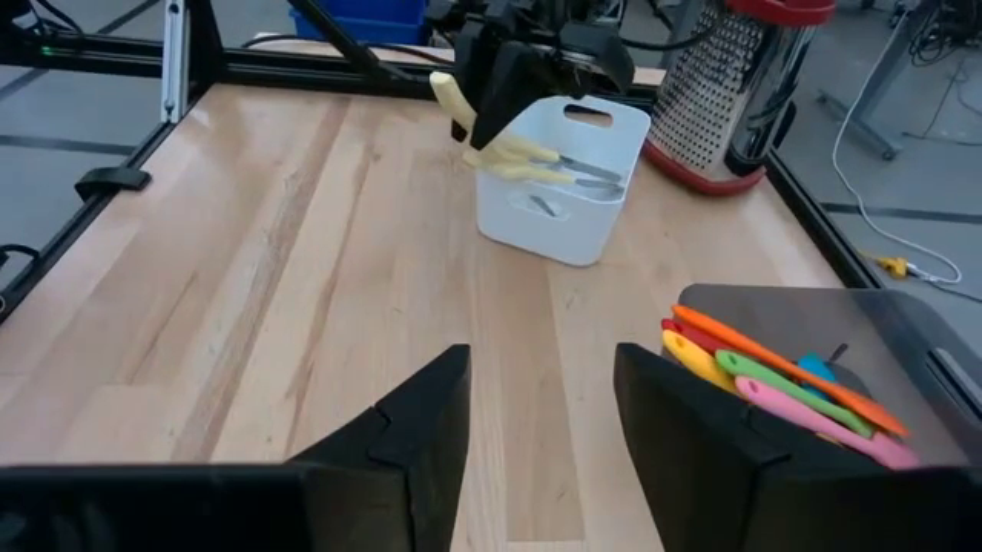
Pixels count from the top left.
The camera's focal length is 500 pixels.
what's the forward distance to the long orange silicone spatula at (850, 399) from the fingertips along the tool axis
20.0 cm
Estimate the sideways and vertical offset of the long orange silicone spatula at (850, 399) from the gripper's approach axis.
24.0 cm right; 14.4 cm down
